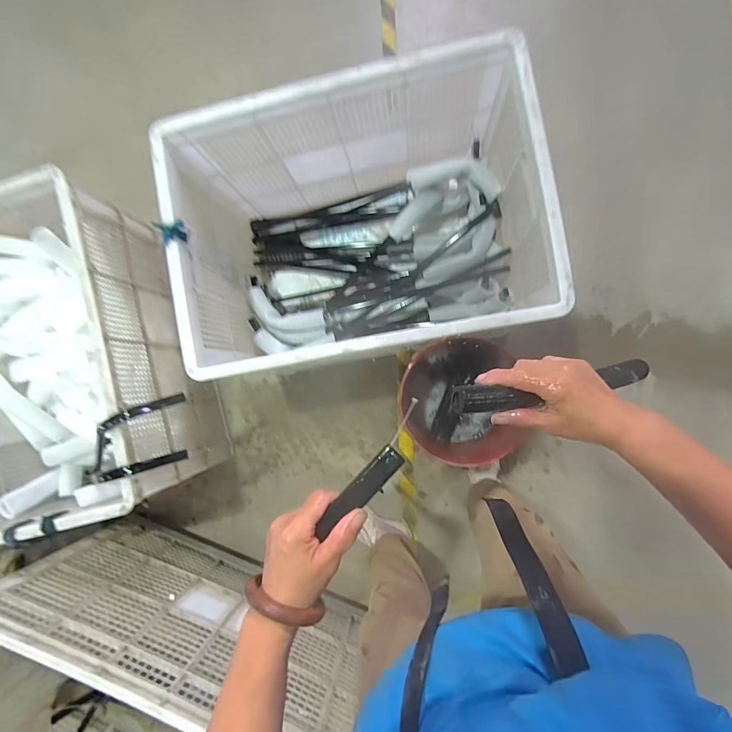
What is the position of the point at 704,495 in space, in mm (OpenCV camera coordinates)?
(292, 112, 345)

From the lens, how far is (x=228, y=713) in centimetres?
32.6

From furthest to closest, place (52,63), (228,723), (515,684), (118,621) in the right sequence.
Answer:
(52,63) → (118,621) → (515,684) → (228,723)

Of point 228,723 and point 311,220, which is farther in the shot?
point 311,220

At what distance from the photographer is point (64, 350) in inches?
47.72

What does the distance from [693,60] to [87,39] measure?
2098 millimetres

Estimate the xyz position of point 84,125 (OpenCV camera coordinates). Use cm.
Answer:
(-107.9, -92.3, 153.3)

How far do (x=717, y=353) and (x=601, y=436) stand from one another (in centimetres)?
116.4

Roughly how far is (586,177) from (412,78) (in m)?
0.71

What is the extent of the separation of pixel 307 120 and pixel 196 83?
0.98 m

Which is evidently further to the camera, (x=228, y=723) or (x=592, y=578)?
(x=592, y=578)

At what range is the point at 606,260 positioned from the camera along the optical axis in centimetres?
122.8

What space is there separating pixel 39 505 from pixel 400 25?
6.298 feet

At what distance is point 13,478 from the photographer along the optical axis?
119.7 centimetres

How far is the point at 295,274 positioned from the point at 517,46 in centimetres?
83.6

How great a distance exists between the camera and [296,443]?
1.37 meters

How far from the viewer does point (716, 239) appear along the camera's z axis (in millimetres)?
1223

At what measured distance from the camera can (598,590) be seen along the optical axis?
1.26 m

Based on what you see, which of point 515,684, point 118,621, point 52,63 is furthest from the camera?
point 52,63

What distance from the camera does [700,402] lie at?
1.23 metres

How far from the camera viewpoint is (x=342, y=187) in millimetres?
1250

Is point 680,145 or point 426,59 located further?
point 680,145

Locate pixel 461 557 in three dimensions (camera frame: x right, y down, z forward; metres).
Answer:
(0.301, 0.607, 1.264)
